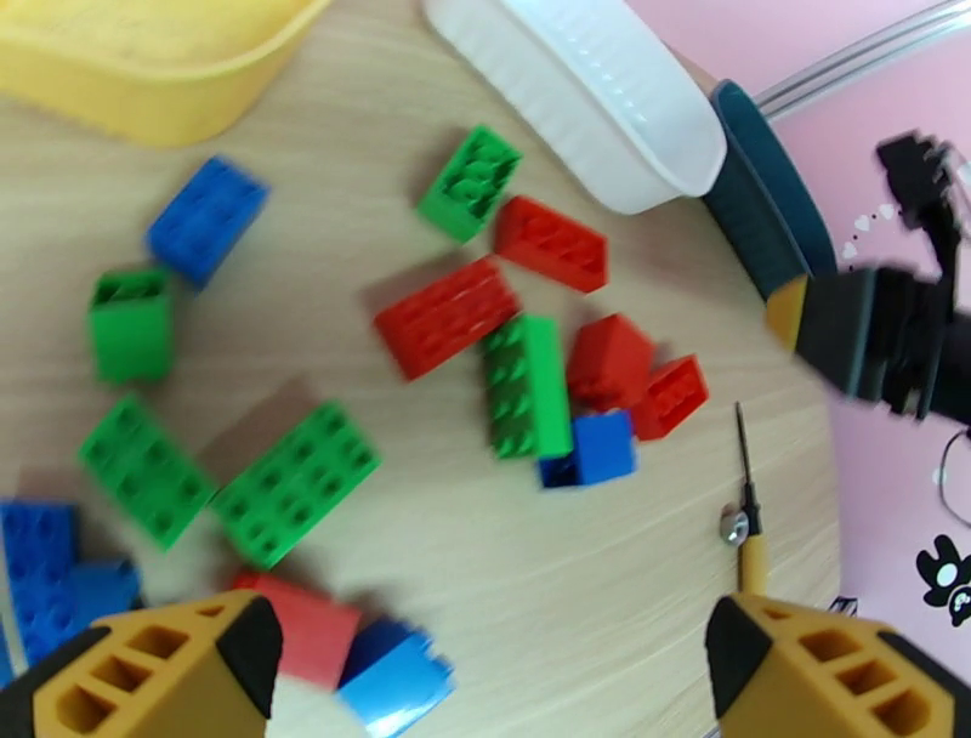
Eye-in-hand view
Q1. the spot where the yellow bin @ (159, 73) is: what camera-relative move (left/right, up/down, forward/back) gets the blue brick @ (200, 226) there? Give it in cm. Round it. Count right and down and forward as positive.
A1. (0, -5, -5)

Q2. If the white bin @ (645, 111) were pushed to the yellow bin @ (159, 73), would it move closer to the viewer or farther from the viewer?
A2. closer

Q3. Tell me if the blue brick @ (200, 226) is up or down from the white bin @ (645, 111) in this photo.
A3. down

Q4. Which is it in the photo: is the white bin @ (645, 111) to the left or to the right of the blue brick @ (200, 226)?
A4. right

